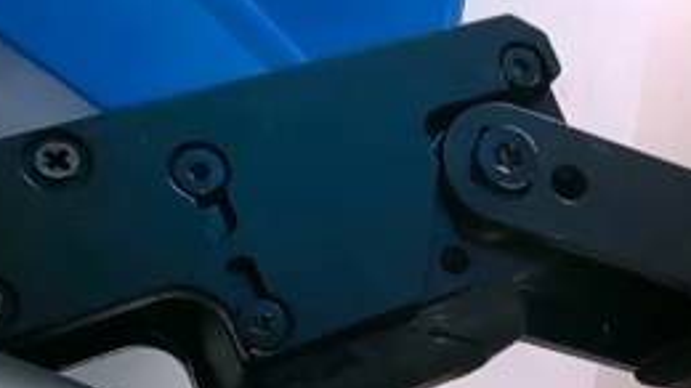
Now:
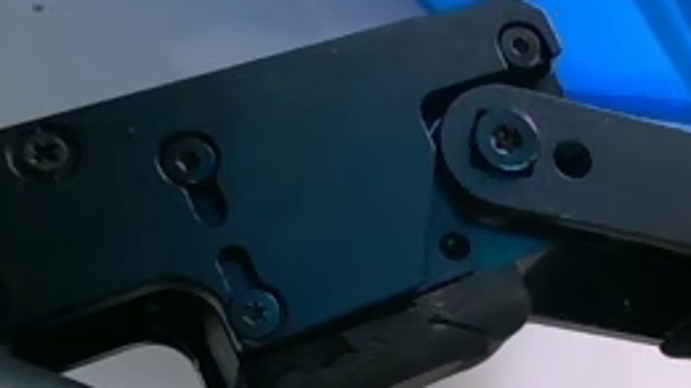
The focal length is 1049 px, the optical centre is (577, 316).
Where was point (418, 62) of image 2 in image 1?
on the gripper
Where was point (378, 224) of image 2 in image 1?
on the gripper
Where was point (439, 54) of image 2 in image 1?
on the gripper
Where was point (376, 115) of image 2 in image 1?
on the gripper
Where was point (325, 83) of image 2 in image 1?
on the gripper
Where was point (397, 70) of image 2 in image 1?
on the gripper
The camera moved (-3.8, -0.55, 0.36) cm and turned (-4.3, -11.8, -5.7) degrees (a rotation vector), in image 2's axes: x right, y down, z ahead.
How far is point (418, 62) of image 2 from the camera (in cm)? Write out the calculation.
In image 1: it moves with the camera, so can't triangulate
Depth by eye ≈ 8.1 cm
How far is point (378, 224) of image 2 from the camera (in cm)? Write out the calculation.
In image 1: it moves with the camera, so can't triangulate
Depth by eye ≈ 7.7 cm
